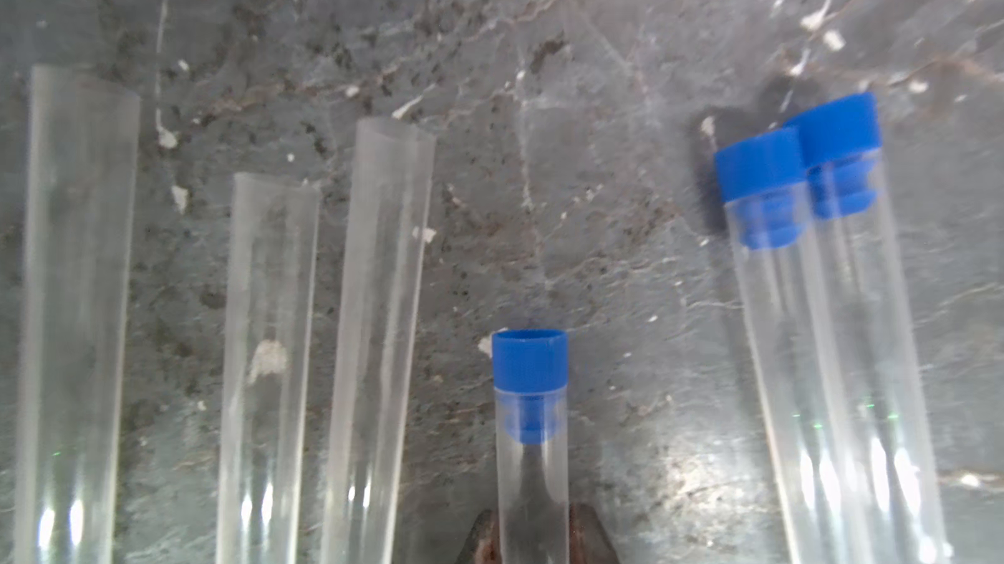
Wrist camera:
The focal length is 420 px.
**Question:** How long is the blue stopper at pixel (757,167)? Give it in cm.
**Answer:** Approx. 2.1 centimeters

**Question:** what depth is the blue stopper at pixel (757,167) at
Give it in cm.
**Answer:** Approx. 8.3 centimeters

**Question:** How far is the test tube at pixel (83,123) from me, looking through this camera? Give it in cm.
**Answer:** Approx. 9.2 centimeters

